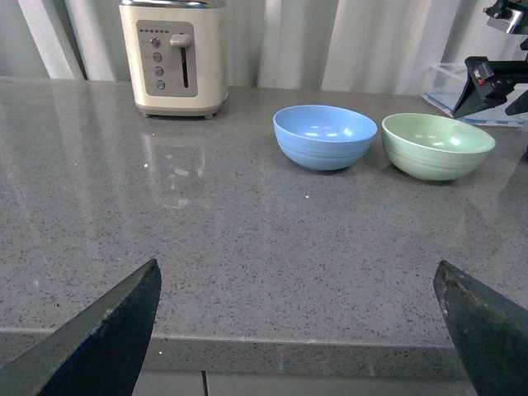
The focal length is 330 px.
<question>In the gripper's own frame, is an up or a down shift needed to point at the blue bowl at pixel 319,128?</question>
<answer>Down.</answer>
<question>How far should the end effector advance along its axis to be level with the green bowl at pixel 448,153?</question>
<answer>About 26.1 cm.</answer>
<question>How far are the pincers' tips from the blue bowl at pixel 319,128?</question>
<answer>About 40.9 cm.</answer>
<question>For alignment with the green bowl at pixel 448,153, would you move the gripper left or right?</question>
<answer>Right.</answer>
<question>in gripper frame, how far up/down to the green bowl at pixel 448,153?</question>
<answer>6.3 cm down.</answer>
